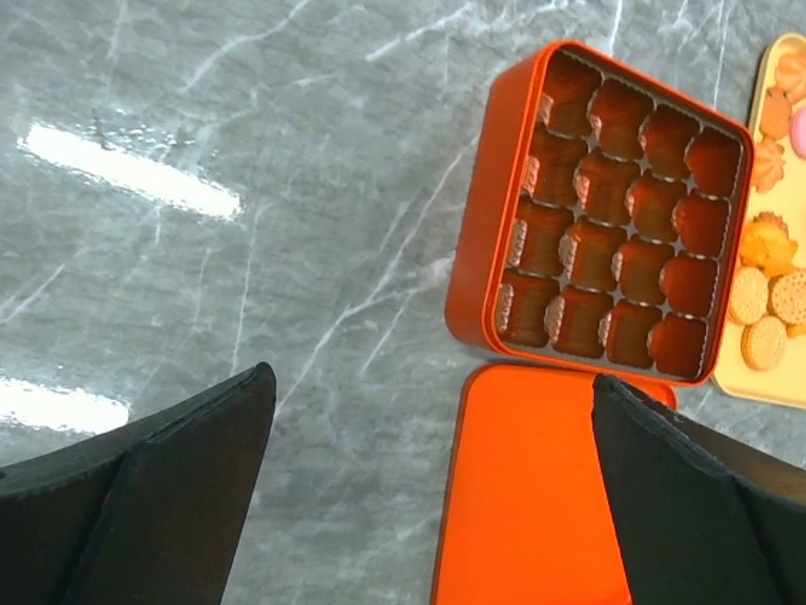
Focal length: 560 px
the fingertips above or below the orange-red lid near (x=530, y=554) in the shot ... above
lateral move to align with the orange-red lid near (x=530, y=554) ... 6.0 cm to the right
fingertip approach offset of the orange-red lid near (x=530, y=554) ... 4.1 cm
